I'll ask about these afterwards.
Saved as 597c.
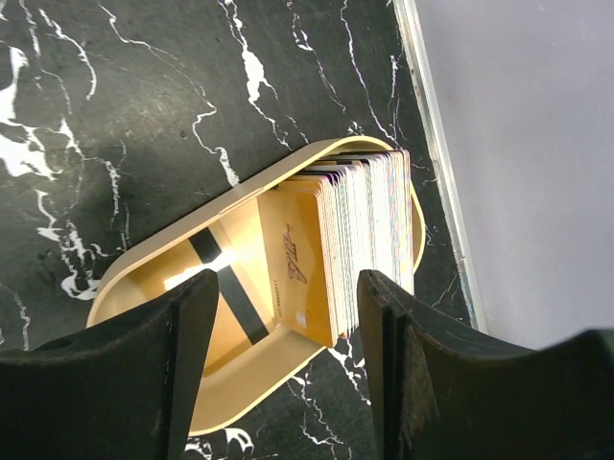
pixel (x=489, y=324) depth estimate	35.4 cm
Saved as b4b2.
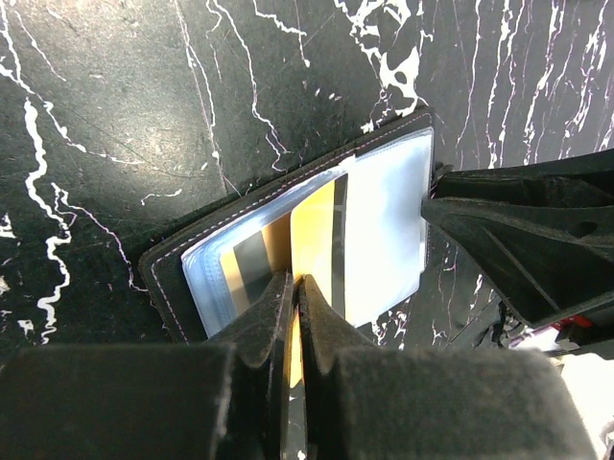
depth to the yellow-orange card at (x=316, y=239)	15.8 cm
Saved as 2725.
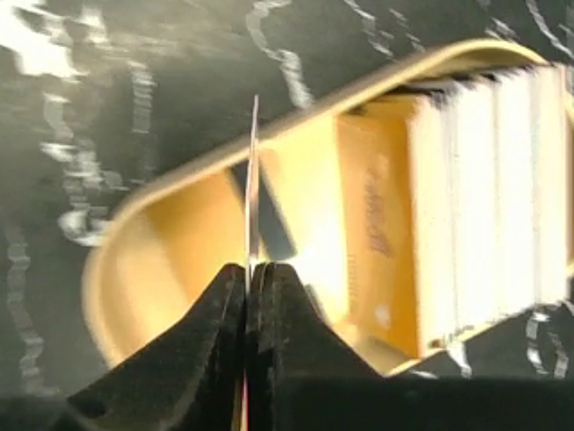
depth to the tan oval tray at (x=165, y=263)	27.7 cm
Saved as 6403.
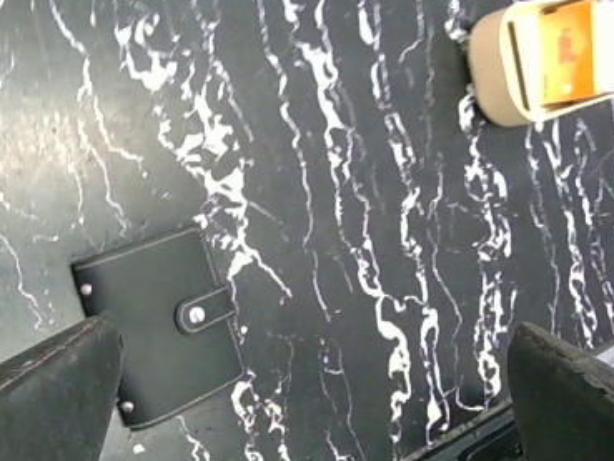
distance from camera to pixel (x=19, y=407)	10.0 cm
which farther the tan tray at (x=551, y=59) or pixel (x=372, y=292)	the tan tray at (x=551, y=59)
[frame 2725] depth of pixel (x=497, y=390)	3.4 cm
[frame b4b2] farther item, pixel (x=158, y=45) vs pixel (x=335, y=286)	pixel (x=335, y=286)
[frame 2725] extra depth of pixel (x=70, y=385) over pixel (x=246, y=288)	14.6 cm
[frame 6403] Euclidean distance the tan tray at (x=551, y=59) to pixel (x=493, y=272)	20.6 cm
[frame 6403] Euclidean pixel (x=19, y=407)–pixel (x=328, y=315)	38.1 cm
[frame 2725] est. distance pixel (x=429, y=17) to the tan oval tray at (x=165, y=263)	14.5 cm
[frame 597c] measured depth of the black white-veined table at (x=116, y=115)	18.9 cm
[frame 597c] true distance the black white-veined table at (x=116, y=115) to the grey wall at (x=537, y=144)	26.6 cm
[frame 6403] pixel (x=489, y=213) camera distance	58.4 cm
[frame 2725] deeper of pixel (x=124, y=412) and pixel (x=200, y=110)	pixel (x=200, y=110)
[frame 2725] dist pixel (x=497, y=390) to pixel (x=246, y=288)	10.6 cm
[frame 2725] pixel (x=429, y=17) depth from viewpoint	28.5 cm
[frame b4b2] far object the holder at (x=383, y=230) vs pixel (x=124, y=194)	the holder at (x=383, y=230)
